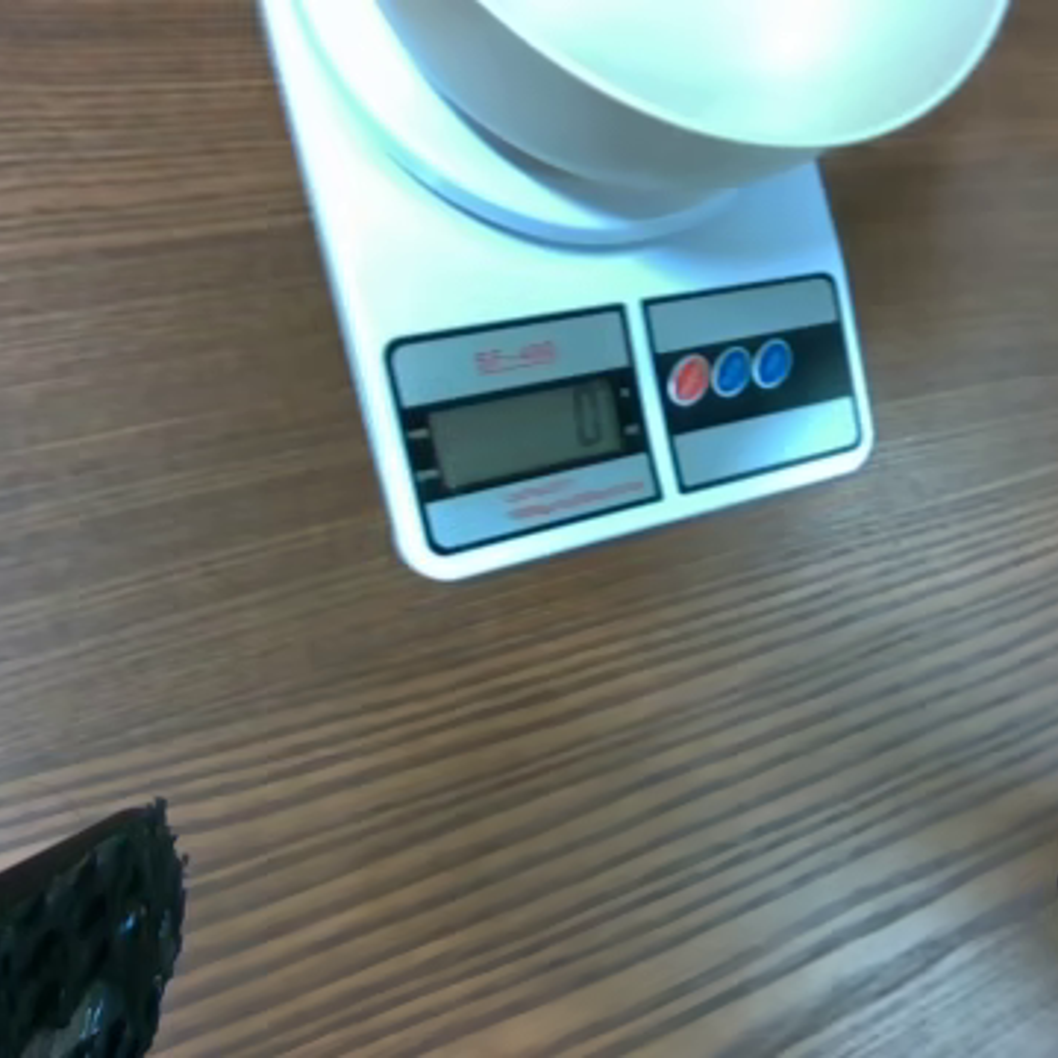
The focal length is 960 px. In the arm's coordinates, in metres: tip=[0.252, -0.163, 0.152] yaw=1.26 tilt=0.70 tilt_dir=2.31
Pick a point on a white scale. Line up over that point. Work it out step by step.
White scale: pixel (601, 339)
Where the gripper would land: (392, 743)
Gap right in the picture ≈ 0.047 m
Gap up in the picture ≈ 0.109 m
Picture right, in the arm's axes = (cos(yaw), sin(yaw)) = (cos(1.26), sin(1.26)) = (0.306, 0.952)
Picture up, in the arm's axes = (-sin(yaw), cos(yaw)) = (-0.952, 0.306)
Move = gap right * picture right + gap up * picture up = 0.047 * (0.306, 0.952) + 0.109 * (-0.952, 0.306) = (-0.089, 0.078) m
Target = tip + move = (0.252, -0.163) + (-0.089, 0.078) = (0.163, -0.085) m
Distance to move = sqrt((-0.089)^2 + 0.078^2) = 0.118 m
Lined up before the move (within 0.02 m)? 0.118 >= 0.02, so no
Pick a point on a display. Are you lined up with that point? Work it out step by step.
Display: pixel (521, 436)
Where the gripper would land: (392, 743)
Gap right in the picture ≈ 0.027 m
Gap up in the picture ≈ 0.080 m
Picture right, in the arm's axes = (cos(yaw), sin(yaw)) = (cos(1.26), sin(1.26)) = (0.306, 0.952)
Picture up, in the arm's axes = (-sin(yaw), cos(yaw)) = (-0.952, 0.306)
Move = gap right * picture right + gap up * picture up = 0.027 * (0.306, 0.952) + 0.080 * (-0.952, 0.306) = (-0.068, 0.050) m
Target = tip + move = (0.252, -0.163) + (-0.068, 0.050) = (0.184, -0.113) m
Distance to move = sqrt((-0.068)^2 + 0.050^2) = 0.084 m
Lined up (within 0.02 m)? 0.084 >= 0.02, so no
